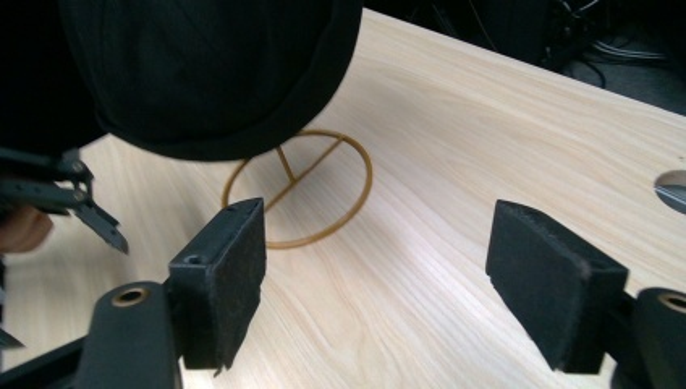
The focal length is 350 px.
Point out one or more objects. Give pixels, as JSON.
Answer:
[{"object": "thin yellow wire ring stand", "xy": [301, 190]}]

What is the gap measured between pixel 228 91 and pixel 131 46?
0.051 m

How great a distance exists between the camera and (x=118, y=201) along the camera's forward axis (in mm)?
410

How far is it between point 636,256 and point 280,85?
0.270 m

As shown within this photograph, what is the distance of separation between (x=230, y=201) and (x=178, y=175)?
9.5cm

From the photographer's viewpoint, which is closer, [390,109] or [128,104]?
[128,104]

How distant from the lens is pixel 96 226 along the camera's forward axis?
0.242 meters

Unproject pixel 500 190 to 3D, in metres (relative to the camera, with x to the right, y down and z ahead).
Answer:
(0.139, -0.003, 0.308)

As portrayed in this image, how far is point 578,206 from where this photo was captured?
11.10 inches

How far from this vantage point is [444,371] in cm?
22.7

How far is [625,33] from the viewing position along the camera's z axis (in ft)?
5.095

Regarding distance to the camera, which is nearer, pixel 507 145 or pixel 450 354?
pixel 450 354

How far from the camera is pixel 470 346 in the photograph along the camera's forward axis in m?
0.234

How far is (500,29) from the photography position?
1.335m

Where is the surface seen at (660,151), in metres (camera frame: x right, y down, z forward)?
(0.274, -0.037, 0.300)

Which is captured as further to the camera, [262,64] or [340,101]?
[340,101]

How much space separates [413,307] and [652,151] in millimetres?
250

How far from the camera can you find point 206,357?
0.229ft
